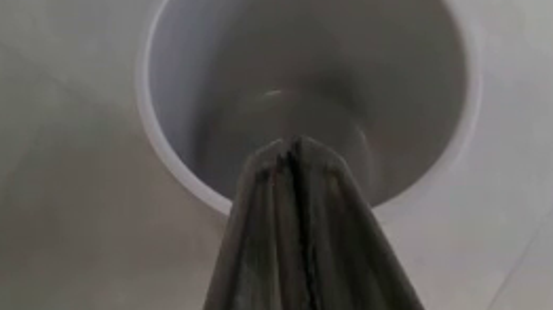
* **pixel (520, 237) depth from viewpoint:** 697 mm
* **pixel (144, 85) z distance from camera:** 480 mm
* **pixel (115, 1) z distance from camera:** 761 mm
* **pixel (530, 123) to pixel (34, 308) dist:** 539 mm
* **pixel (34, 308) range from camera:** 661 mm
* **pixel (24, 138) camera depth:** 714 mm
